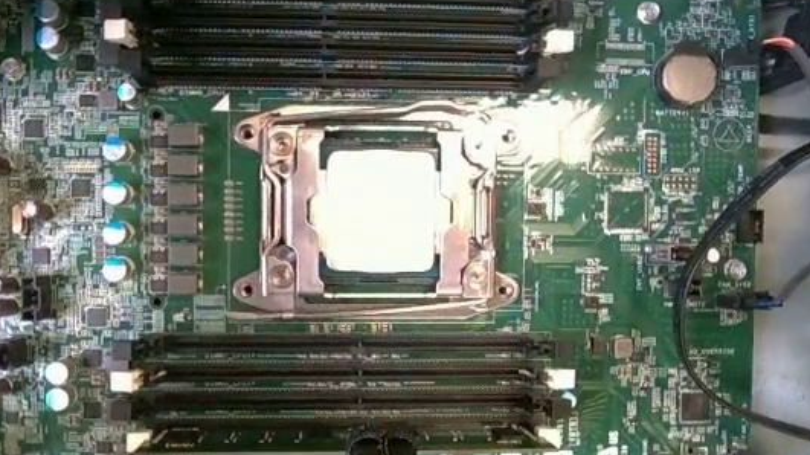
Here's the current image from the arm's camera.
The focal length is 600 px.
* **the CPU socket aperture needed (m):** 0.083
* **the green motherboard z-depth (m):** 0.219
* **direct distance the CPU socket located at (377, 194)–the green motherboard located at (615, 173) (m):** 0.089
